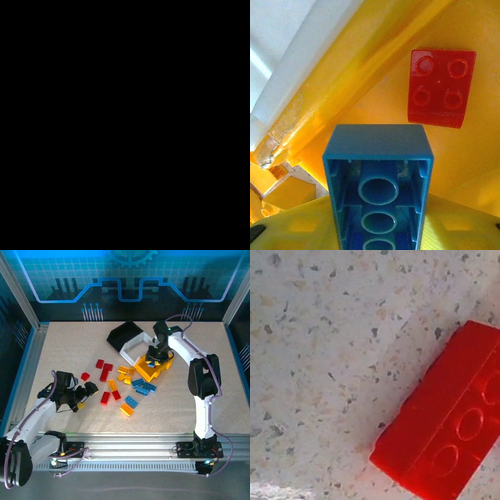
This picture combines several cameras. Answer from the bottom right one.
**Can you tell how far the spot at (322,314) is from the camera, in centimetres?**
Roughly 14.7 centimetres.

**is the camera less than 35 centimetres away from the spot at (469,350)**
Yes.

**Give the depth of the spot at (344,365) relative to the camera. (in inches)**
The depth is 6.2 inches.

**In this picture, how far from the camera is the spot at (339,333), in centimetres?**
Around 15.2 centimetres.

